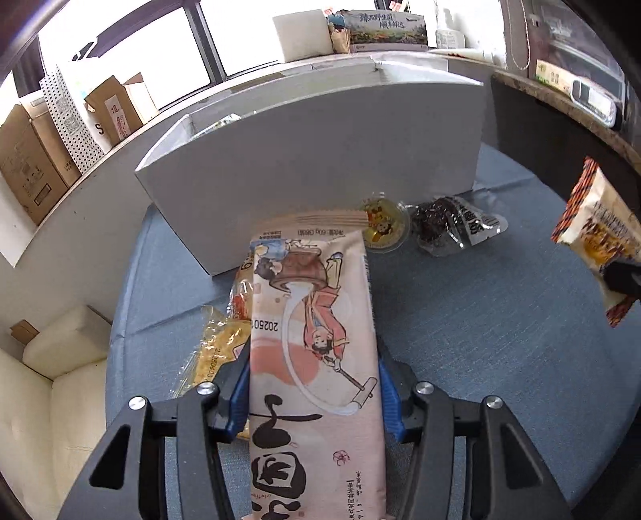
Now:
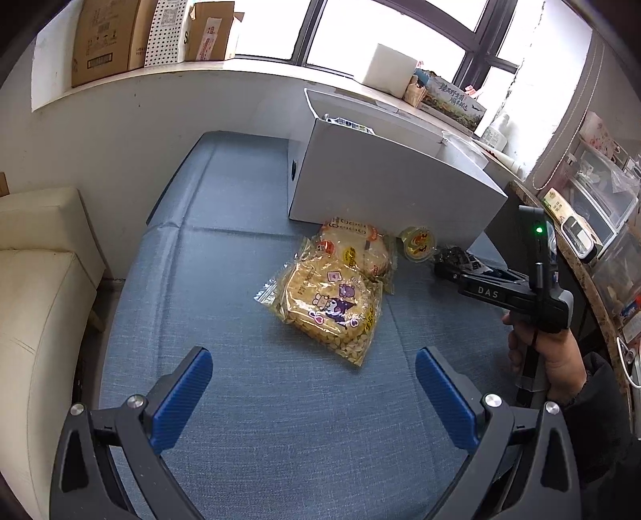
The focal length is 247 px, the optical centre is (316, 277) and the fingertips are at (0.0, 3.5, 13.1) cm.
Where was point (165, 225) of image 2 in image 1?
[115, 339]
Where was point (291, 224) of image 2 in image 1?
[217, 282]
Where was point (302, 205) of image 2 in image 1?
[207, 254]
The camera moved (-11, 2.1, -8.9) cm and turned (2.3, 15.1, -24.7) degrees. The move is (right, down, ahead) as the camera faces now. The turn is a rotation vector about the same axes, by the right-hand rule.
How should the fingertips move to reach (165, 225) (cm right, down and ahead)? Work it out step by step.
Match in image 1: (115, 339)
Lens distortion: too large to triangulate
Depth by eye ~ 21.8 cm
Right of the camera ~ -15.7 cm
Down from the camera ~ -5.4 cm
Offset = (right, down, depth) - fingertips = (-15.7, -5.4, 21.8) - (0.0, 3.5, 13.1) = (-15.7, -8.9, 8.7) cm
Would the fingertips close on that exact spot? no
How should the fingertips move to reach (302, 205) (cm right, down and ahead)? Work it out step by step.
Match in image 1: (207, 254)
Lens distortion: small
With the camera's turn undone = (207, 254) rotated by (-2.3, -15.1, 24.7) degrees = (142, 195)
Disparity in x = 142 - 302 = -160 px
Pixels from centre = 142 - 316 = -174 px
Depth = (focal length * move right - pixels from centre * move ahead) / disparity = (247 * (-11) - (-174) * (-8.9)) / (-160) = (-2717 - 1548.6) / (-160) = -4265.6 / (-160) = 26.7 cm
Right of the camera ~ -1.6 cm
Down from the camera ~ -8.1 cm
Offset = (right, down, depth) - fingertips = (-1.6, -8.1, 26.7) - (0.0, 3.5, 13.1) = (-1.6, -11.6, 13.6) cm
Would the fingertips close on that exact spot? no
